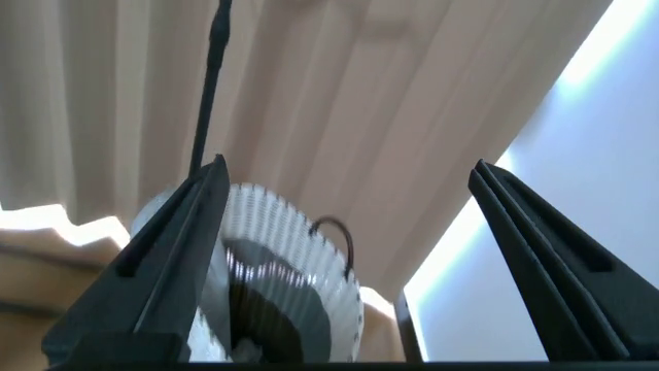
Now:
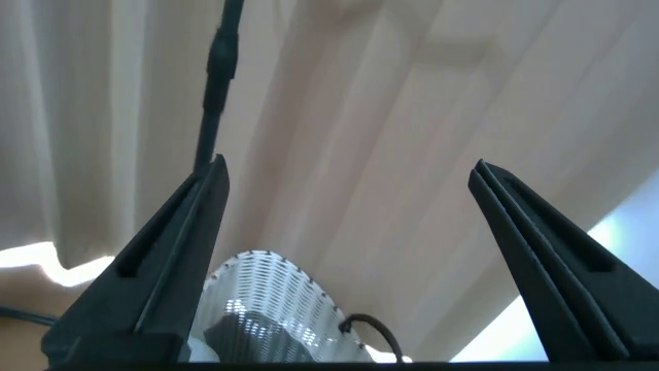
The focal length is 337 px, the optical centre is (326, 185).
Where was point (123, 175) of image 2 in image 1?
[129, 140]
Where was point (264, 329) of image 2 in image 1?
[252, 250]
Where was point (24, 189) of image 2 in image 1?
[44, 155]
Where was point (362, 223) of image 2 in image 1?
[328, 174]
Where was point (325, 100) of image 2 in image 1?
[292, 69]
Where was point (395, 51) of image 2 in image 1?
[341, 29]
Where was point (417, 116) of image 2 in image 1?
[363, 81]
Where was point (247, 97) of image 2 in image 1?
[231, 68]
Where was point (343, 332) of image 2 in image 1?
[311, 236]
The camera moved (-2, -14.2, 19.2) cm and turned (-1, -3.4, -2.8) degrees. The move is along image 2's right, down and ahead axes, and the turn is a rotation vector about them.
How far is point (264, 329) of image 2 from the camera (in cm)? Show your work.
Match in image 1: (252, 250)
Lens distortion: small
Without the rotation = (252, 250) rotated by (1, 3.4, 2.8) degrees = (270, 240)
Parallax in y = 240 - 329 = -89 px
Pixels from centre = 240 - 185 = 55 px
Depth = (focal length * move down - pixels from centre * move ahead) / parallax = (337 * (-14.2) - 55 * 19.2) / (-89) = (-4785.4 - 1056) / (-89) = -5841.4 / (-89) = 65.6 cm
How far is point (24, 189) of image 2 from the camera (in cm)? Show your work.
Match in image 1: (44, 155)
Lens distortion: small
Without the rotation = (44, 155) rotated by (1, 3.4, 2.8) degrees = (78, 138)
Parallax in x = 78 - 24 = 54 px
Pixels from centre = 78 - 326 = -248 px
Depth = (focal length * move right - pixels from centre * move ahead) / parallax = (337 * (-2) - (-248) * 19.2) / 54 = (-674 - (-4761.6)) / 54 = 4087.6 / 54 = 75.7 cm
